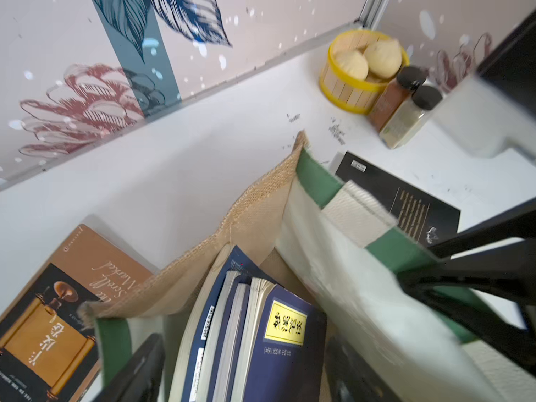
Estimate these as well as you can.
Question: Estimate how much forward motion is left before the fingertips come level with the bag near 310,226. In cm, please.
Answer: 12.0

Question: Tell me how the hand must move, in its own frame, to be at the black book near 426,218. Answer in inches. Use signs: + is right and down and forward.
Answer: (11.9, 4.1, 11.2)

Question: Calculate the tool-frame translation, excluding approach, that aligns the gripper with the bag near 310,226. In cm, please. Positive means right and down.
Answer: (5.9, 2.2)

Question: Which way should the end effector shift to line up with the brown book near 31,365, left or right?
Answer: left

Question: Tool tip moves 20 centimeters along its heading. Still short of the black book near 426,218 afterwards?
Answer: yes

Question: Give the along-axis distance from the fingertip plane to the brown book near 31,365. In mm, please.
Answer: 122

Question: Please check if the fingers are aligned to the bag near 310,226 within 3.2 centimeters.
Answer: no

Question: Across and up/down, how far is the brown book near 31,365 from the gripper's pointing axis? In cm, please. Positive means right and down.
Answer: (-26.8, 21.3)

